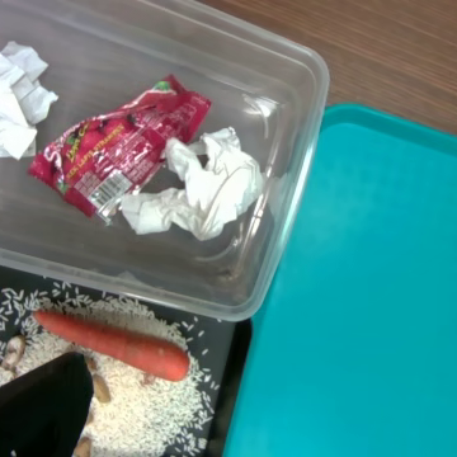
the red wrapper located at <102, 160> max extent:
12 cm
